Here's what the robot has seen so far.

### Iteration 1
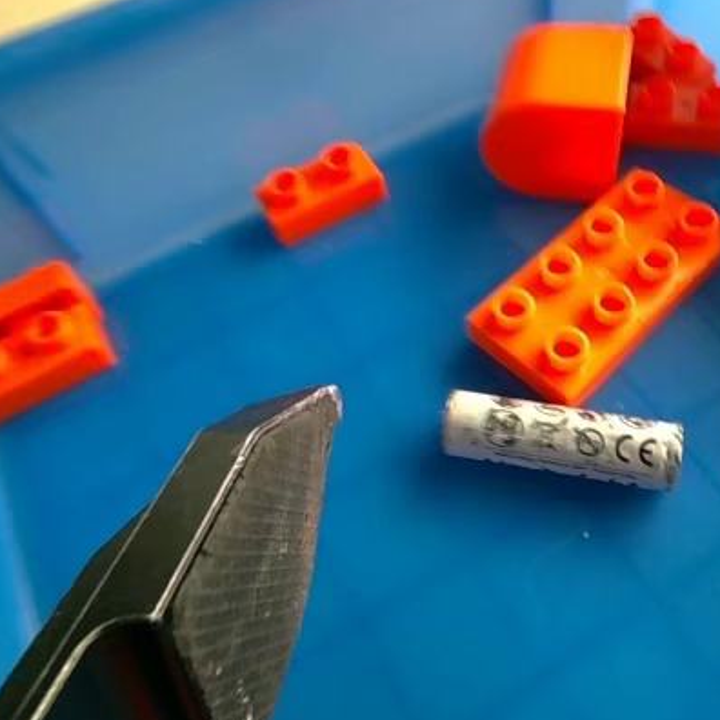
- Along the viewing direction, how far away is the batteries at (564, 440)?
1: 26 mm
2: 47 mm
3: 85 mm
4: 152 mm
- 4
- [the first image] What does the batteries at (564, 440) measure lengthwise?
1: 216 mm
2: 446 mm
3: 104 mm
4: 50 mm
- 4

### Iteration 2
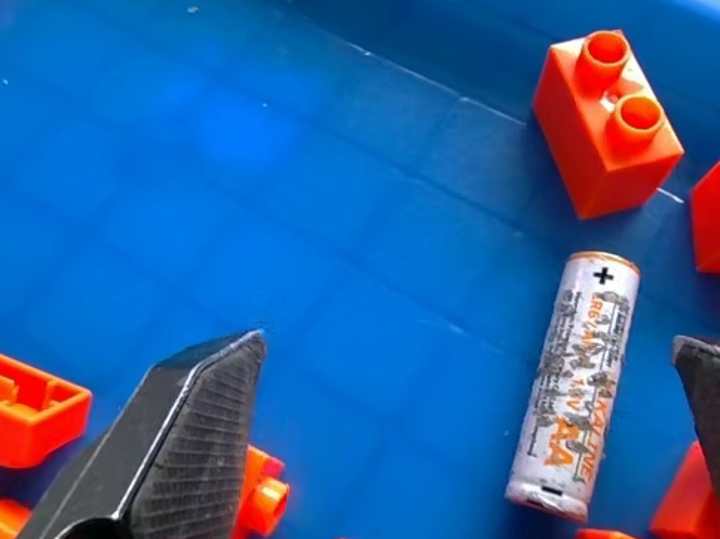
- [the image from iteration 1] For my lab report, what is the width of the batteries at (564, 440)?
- 14 mm.
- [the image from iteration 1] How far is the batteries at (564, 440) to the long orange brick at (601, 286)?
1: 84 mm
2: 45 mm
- 2
